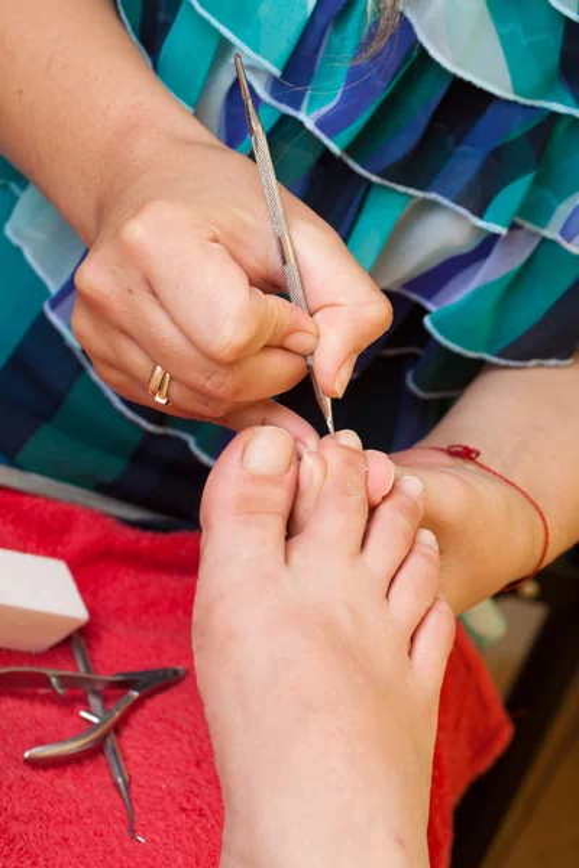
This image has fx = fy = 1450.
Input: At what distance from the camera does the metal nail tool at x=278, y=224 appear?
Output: That's 19.0 inches.
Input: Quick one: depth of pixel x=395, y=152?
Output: 22.3 inches from the camera.
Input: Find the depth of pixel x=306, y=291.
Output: It's 19.6 inches away.
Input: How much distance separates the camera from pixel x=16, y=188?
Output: I'd estimate 24.4 inches.
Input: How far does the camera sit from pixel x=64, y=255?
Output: Roughly 24.0 inches from the viewpoint.
